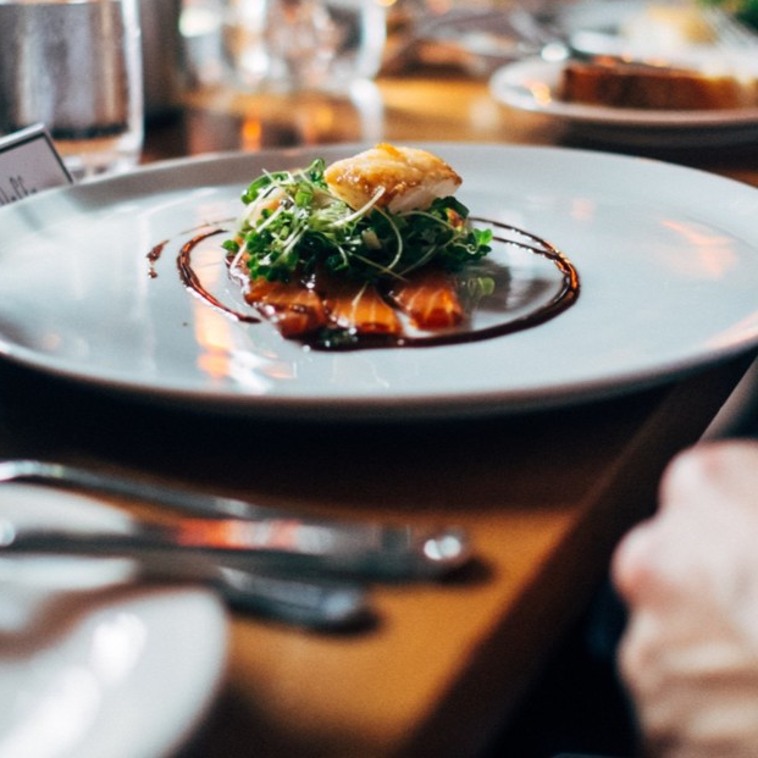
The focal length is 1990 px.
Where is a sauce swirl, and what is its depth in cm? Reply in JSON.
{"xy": [424, 338], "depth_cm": 60.8}
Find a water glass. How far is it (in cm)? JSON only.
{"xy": [60, 15], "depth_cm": 82.4}
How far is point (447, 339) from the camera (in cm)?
60.8
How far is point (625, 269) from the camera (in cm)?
66.6
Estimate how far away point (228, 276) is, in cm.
66.3
